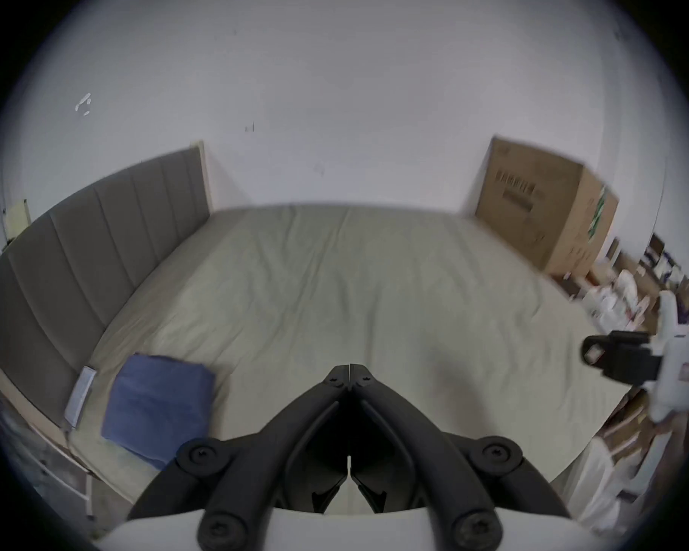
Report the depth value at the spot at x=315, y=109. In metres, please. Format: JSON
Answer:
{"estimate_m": 0.771}
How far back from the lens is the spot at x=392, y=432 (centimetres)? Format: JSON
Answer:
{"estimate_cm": 5.8}
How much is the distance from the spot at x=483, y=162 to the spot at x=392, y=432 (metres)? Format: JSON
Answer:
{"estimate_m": 1.339}
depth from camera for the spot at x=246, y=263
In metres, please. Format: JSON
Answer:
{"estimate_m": 0.588}
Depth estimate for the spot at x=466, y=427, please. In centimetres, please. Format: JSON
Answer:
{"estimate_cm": 25.4}
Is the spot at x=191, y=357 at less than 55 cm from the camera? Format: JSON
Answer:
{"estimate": true}
